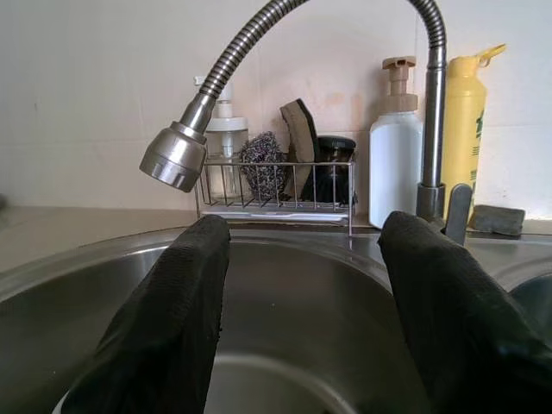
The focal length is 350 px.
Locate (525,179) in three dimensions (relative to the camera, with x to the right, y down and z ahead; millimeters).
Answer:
(292, -27, 401)

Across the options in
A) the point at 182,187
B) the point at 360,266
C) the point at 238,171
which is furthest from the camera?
the point at 238,171

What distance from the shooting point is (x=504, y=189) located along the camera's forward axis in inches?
16.09

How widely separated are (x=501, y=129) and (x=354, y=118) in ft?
0.547

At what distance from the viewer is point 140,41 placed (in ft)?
1.620

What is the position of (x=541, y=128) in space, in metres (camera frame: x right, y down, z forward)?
(0.297, -0.083, 0.383)

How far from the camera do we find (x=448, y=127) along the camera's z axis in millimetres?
370

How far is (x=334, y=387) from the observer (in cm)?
38.0

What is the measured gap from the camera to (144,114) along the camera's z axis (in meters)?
0.520

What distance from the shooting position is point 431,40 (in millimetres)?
296

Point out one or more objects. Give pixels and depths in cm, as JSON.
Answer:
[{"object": "steel scourer", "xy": [264, 164], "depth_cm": 41.1}]

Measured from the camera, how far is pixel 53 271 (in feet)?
1.198

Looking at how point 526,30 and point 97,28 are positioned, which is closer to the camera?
point 526,30

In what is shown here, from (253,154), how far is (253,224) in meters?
0.090

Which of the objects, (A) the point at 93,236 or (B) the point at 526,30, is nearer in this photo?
(B) the point at 526,30

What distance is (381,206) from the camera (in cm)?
39.9

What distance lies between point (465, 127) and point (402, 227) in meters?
0.329

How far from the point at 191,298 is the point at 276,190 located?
1.208 ft
